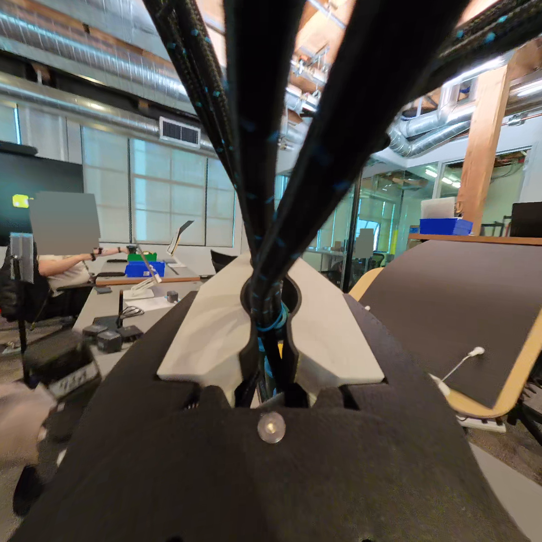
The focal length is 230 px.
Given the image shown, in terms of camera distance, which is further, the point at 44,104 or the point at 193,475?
the point at 44,104

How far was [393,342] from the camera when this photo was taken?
7.4cm

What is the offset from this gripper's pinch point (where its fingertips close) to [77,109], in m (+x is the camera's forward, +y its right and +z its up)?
(3.215, -2.866, 2.375)

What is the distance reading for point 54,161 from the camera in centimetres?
281.0

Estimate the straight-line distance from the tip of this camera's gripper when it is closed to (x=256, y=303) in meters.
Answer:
0.076

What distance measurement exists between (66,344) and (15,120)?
5536mm

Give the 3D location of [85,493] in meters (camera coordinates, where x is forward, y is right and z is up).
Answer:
(0.041, -0.033, -0.040)

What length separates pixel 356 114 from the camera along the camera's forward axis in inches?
1.21

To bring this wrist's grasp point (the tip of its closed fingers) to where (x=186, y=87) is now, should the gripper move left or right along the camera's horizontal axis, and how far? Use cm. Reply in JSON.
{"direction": "left", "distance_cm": 2.7}

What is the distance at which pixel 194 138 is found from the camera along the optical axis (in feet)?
13.655

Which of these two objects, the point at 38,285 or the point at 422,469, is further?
the point at 38,285

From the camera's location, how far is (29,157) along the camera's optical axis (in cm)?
270.7

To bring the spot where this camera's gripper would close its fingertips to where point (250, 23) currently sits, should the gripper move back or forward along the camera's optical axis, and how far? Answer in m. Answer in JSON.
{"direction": "back", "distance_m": 0.123}

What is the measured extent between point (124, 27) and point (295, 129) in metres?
2.559

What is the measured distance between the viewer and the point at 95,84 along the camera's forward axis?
3.702 m

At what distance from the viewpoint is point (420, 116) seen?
9.825 feet

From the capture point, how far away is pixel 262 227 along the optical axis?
0.202 ft

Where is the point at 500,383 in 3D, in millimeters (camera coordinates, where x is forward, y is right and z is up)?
(322, 326, -160)

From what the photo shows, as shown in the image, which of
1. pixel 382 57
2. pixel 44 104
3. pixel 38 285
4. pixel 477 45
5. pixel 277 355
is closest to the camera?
pixel 382 57

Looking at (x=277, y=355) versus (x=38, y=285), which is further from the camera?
(x=38, y=285)

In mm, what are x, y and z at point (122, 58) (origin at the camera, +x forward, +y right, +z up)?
(2445, -1595, 2281)

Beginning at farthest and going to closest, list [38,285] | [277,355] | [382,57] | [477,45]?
[38,285] → [277,355] → [477,45] → [382,57]

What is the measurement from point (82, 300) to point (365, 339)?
2622 millimetres

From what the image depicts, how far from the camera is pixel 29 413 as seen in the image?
11.05 inches

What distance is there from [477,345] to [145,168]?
18.366ft

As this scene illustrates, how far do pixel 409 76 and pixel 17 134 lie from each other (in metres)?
5.678

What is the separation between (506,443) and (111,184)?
19.738 ft
